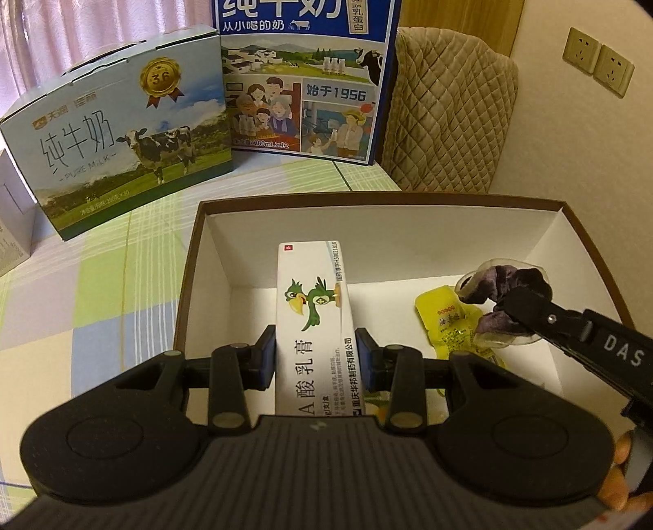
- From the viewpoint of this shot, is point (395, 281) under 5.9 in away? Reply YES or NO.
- NO
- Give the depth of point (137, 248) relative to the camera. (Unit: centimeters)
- around 32.1 cm
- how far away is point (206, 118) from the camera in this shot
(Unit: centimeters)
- around 32.7 cm
